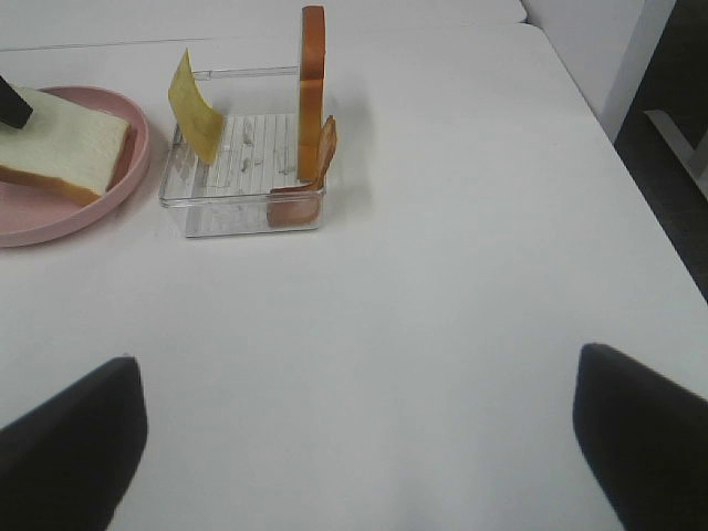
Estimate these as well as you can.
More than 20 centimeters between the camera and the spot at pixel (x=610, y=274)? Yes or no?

Yes

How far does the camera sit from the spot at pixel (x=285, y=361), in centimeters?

39 centimeters

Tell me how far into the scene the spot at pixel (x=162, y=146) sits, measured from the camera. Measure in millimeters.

559 millimeters

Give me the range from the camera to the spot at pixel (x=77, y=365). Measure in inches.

16 inches

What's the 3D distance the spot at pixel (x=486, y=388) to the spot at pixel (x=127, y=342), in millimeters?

258 millimeters

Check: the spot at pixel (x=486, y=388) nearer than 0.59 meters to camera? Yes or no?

Yes

